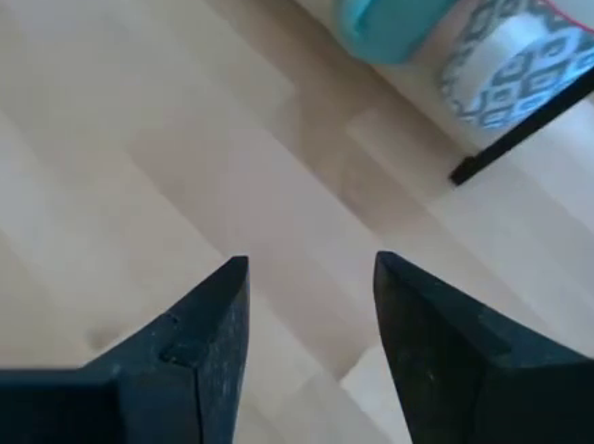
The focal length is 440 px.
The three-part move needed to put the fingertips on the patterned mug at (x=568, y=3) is 5.5 inches right, 2.8 inches up and 5.8 inches forward.
